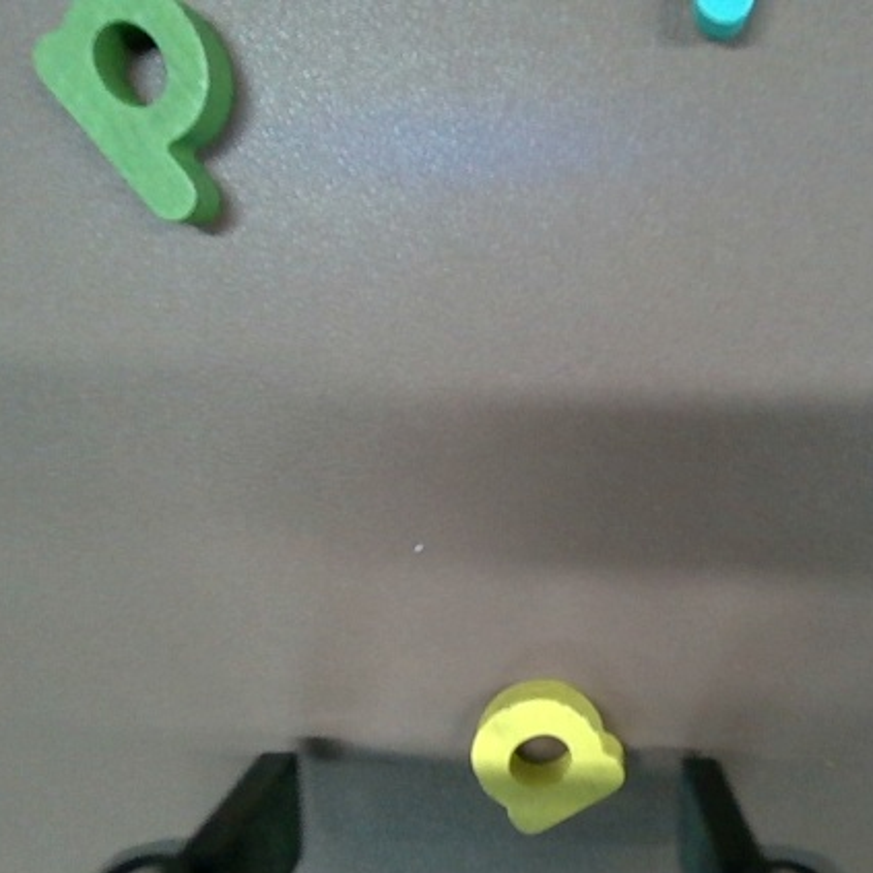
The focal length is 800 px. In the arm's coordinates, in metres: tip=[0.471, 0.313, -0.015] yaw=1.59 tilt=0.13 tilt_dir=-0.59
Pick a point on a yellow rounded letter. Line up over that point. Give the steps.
Yellow rounded letter: pixel (543, 756)
Spot straight below the gripper: (495, 789)
Error right in the image ≈ 0.010 m
Error up in the image ≈ 0.013 m
Image right, in the arm's axes = (cos(yaw), sin(yaw)) = (cos(1.59), sin(1.59)) = (-0.019, 1.000)
Image up, in the arm's axes = (-sin(yaw), cos(yaw)) = (-1.000, -0.019)
Move = error right × image right + error up × image up = 0.010 × (-0.019, 1.000) + 0.013 × (-1.000, -0.019) = (-0.013, 0.010) m
Target = tip + move = (0.471, 0.313) + (-0.013, 0.010) = (0.458, 0.323) m
Length of the move = √((-0.013)² + 0.010²) = 0.016 m
Already lined up (within 0.02 m)? 0.016 < 0.02, so yes
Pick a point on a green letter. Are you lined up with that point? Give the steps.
Green letter: pixel (143, 93)
Spot straight below the gripper: (495, 789)
Error right in the image ≈ -0.052 m
Error up in the image ≈ 0.131 m
Image right, in the arm's axes = (cos(yaw), sin(yaw)) = (cos(1.59), sin(1.59)) = (-0.019, 1.000)
Image up, in the arm's axes = (-sin(yaw), cos(yaw)) = (-1.000, -0.019)
Move = error right × image right + error up × image up = -0.052 × (-0.019, 1.000) + 0.131 × (-1.000, -0.019) = (-0.130, -0.054) m
Target = tip + move = (0.471, 0.313) + (-0.130, -0.054) = (0.341, 0.259) m
Length of the move = √((-0.130)² + (-0.054)²) = 0.141 m
Lined up (within 0.02 m)? 0.141 ≥ 0.02, so no
